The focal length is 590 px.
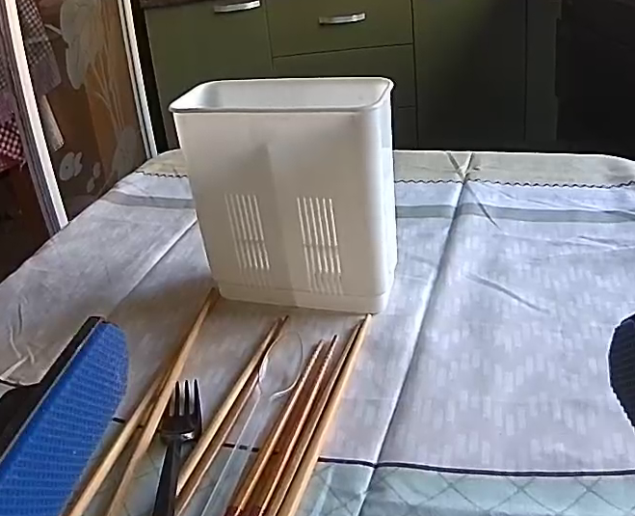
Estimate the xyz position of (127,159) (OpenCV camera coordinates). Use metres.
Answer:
(-0.549, -0.269, 1.634)

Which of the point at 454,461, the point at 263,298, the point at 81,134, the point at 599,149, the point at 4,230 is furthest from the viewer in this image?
the point at 4,230

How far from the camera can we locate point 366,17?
1772mm

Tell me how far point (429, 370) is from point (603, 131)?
50.99 inches

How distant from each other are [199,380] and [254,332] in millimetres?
58

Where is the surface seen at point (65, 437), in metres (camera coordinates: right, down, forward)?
(-0.044, 0.033, 0.095)

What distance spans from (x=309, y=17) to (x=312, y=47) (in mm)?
99

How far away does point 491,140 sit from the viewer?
6.662 ft

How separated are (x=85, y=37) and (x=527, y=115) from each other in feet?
4.828

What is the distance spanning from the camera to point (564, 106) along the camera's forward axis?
1.619 metres

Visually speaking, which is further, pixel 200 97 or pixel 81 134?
pixel 81 134

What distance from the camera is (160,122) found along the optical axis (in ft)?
6.337

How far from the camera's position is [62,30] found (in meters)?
1.167

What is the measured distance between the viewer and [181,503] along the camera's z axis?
0.300 metres

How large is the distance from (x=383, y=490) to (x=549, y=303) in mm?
194

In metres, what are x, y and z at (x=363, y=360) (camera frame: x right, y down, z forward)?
(0.030, 0.068, 0.388)

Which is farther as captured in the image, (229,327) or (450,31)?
(450,31)

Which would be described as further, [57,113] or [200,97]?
[57,113]

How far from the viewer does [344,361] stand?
0.386 metres

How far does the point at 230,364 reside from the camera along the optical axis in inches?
15.66

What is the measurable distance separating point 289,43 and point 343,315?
5.125 feet

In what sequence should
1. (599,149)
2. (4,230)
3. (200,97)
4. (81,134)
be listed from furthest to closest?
(4,230), (599,149), (81,134), (200,97)

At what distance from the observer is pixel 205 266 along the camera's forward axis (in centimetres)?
50.3
